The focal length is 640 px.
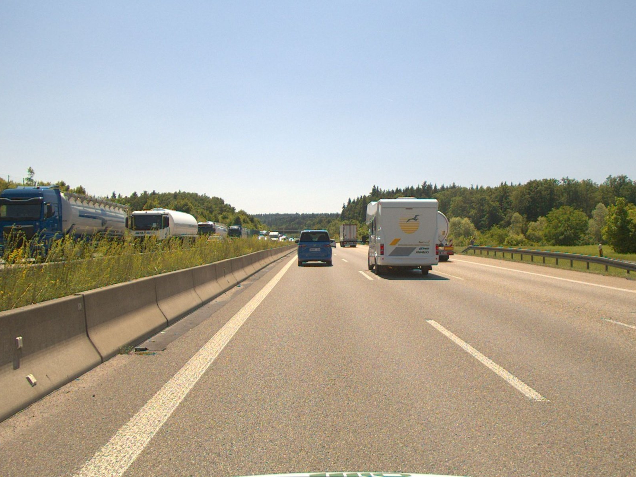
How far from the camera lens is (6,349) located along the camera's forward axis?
571cm

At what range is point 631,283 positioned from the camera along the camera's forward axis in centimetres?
2128

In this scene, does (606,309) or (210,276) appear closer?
(606,309)

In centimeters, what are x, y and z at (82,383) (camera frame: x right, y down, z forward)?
(-245, 144, 672)

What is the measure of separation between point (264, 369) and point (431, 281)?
1503 cm

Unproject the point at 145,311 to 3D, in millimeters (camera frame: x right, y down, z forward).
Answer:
(-2739, 1103, 10249)

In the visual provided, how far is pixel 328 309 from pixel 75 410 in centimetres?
812

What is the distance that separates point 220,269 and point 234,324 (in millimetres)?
7569

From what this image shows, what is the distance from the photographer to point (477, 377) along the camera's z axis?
23.0 feet

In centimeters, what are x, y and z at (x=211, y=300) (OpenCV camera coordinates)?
(-258, 144, 1566)

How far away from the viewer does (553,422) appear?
5.32 metres

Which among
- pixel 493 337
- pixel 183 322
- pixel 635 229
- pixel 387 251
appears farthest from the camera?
pixel 635 229

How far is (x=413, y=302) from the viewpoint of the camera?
1490 cm

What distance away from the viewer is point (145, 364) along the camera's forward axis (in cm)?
768

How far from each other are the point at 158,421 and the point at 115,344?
3.15 meters

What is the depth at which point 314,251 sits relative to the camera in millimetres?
33251

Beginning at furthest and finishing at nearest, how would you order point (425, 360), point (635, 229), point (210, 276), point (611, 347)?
point (635, 229) → point (210, 276) → point (611, 347) → point (425, 360)

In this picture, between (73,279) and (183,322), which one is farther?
(183,322)

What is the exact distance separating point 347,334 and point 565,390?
13.9 feet

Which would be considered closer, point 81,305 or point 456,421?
point 456,421

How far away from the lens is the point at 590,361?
7973 mm

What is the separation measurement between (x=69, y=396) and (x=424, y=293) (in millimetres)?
12555

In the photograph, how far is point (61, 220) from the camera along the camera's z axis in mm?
35511
